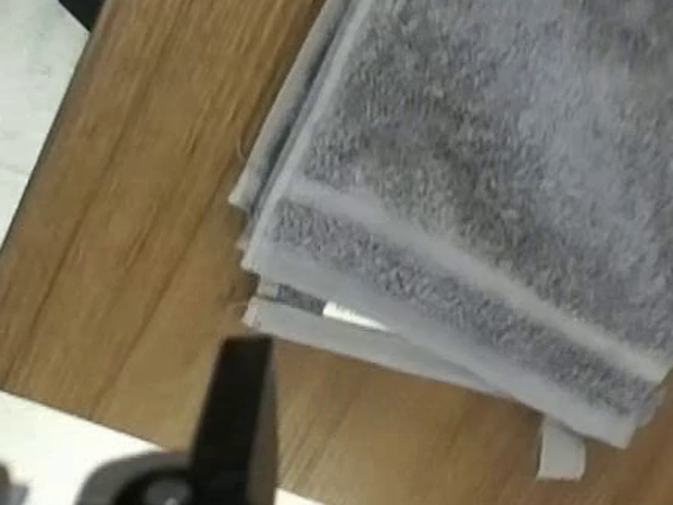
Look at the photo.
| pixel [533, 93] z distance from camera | 37.8 centimetres |
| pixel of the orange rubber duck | orange rubber duck not found |
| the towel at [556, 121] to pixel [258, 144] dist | 10.3 centimetres |
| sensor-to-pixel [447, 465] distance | 45.7 centimetres |
